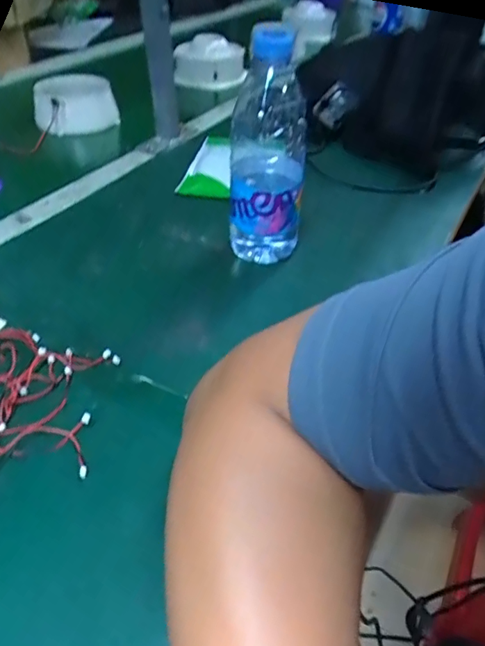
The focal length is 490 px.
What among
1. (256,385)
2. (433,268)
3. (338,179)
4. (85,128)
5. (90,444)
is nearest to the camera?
(433,268)

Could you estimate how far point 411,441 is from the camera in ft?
0.661

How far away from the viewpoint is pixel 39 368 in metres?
0.373

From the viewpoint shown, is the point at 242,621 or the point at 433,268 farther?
the point at 433,268

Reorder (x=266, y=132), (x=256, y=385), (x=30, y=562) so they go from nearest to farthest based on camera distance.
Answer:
1. (x=256, y=385)
2. (x=30, y=562)
3. (x=266, y=132)

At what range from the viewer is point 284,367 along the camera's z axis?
24.2 cm

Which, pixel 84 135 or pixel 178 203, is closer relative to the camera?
pixel 178 203

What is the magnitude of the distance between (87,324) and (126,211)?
170 mm

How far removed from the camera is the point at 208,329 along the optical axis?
16.51 inches

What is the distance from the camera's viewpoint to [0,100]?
0.825 meters

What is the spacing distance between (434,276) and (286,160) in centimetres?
28.0

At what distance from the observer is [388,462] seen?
211 millimetres

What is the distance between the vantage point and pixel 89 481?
306 millimetres

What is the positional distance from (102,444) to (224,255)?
0.245 m

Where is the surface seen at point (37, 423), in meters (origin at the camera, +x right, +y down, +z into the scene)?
(-0.142, 0.070, 0.341)

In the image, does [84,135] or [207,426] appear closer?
[207,426]

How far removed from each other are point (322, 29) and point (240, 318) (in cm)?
89.9

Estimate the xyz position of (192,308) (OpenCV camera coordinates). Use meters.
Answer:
(-0.045, -0.013, 0.448)

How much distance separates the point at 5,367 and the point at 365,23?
93.2cm

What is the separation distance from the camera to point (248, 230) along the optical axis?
46.3 cm

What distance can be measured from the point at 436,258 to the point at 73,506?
0.245 meters

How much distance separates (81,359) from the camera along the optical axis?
39.0 cm

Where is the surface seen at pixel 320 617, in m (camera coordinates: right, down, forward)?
(0.032, 0.121, 0.202)
